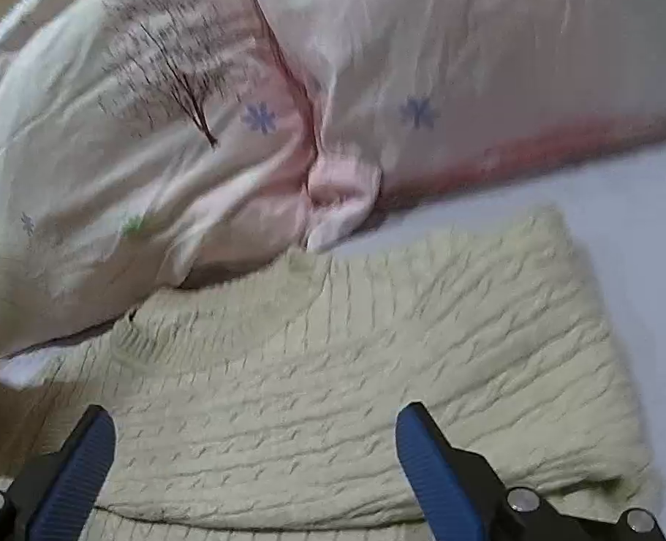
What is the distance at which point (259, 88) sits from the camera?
1.029ft

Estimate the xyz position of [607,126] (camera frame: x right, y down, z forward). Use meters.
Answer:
(0.199, -0.103, 0.262)

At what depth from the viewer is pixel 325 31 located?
0.856ft

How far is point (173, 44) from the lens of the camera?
284 mm

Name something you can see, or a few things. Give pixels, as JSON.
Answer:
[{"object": "cream cable-knit sweater", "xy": [332, 375]}]

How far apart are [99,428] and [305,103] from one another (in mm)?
302

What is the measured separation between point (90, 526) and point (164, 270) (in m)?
0.21

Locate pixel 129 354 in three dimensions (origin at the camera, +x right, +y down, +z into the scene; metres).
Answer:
(-0.164, 0.067, 0.328)

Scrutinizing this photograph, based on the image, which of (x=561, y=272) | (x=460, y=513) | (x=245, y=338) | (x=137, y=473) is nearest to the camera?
(x=460, y=513)

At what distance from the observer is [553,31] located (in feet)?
0.72

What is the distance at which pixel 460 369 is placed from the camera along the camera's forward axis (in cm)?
19.5

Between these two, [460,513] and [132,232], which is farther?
[132,232]

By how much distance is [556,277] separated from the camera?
195mm

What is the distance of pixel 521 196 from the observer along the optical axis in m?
0.28

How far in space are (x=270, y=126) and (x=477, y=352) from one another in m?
0.22

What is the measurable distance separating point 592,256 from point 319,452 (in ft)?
0.60

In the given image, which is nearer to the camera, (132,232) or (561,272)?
(561,272)

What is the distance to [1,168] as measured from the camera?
0.31 m
